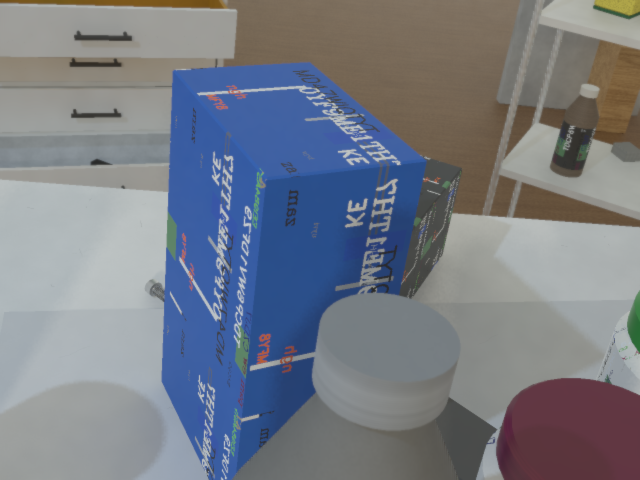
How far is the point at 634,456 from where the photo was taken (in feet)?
0.883

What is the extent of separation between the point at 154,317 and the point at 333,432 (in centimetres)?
32.8

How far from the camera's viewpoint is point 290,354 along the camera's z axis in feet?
1.119

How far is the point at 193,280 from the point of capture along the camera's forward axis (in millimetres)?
380

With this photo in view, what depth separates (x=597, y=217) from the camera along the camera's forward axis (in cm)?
261.6

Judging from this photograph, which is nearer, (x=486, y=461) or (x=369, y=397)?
(x=369, y=397)

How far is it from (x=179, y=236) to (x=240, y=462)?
102 millimetres

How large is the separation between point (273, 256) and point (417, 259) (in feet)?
0.738

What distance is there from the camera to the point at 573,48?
321.5 cm

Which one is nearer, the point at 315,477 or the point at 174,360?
the point at 315,477

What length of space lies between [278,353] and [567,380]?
0.108 metres

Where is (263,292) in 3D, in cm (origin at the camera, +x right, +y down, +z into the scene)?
(-2.1, 1.9, 31.8)

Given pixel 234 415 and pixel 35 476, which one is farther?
pixel 35 476

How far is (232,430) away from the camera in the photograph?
0.360 meters

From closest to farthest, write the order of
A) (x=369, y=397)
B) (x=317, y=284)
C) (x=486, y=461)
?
(x=369, y=397)
(x=486, y=461)
(x=317, y=284)

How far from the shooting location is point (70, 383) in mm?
445

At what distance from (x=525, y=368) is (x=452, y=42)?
3551 mm

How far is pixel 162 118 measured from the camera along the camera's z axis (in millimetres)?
2133

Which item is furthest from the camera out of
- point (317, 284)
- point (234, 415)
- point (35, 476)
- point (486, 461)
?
point (35, 476)

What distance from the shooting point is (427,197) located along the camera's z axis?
1.705ft

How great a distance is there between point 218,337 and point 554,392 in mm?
139

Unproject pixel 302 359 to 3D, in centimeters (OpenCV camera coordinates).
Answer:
(-0.7, 4.7, 34.6)

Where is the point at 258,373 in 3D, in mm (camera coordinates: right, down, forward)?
(-24, 52, 339)
